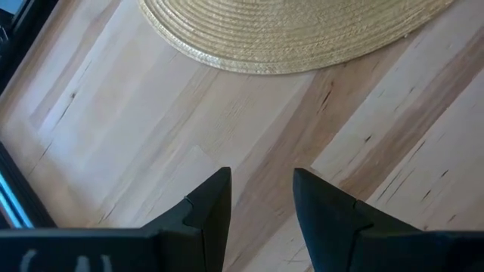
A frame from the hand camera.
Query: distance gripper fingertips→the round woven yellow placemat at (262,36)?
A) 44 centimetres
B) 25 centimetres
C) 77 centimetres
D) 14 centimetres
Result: D
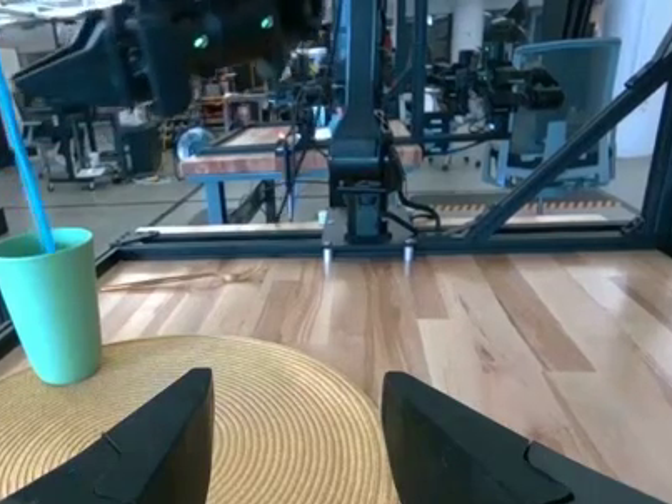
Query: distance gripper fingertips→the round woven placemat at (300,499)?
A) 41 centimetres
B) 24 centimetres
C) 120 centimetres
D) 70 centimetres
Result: B
